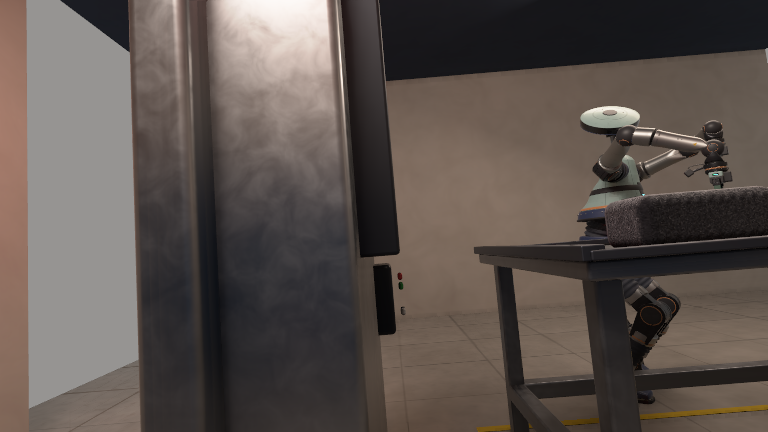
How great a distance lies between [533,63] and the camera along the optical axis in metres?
4.57

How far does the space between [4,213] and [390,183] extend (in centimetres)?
192.7

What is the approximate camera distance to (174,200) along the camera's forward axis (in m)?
0.60

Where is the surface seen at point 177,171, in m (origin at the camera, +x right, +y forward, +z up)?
(-0.323, 0.607, 0.070)

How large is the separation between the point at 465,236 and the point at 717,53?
12.420 ft

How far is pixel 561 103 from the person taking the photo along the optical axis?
183.91 inches

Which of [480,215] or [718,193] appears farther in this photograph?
[480,215]

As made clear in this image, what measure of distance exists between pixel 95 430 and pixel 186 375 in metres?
2.12

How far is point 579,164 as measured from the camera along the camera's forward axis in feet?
15.12

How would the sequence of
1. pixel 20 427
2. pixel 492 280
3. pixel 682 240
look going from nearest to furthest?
pixel 682 240
pixel 20 427
pixel 492 280

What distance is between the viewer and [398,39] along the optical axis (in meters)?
3.80

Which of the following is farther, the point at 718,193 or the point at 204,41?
the point at 718,193

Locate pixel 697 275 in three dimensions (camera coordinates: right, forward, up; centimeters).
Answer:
(361.9, 448.5, -68.7)

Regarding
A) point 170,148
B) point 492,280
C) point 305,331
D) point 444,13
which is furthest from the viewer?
point 492,280

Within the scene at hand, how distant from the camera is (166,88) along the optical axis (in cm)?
61.8

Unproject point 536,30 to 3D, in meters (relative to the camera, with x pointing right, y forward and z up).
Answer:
(1.507, 3.840, 1.834)

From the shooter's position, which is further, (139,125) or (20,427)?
(20,427)

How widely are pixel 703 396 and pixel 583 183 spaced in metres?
3.10

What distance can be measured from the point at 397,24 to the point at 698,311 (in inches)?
153.18

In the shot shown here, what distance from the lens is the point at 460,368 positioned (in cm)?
258.1

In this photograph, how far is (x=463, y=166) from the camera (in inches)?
182.11

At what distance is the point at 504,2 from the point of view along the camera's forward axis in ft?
10.96

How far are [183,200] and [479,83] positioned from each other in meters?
4.63
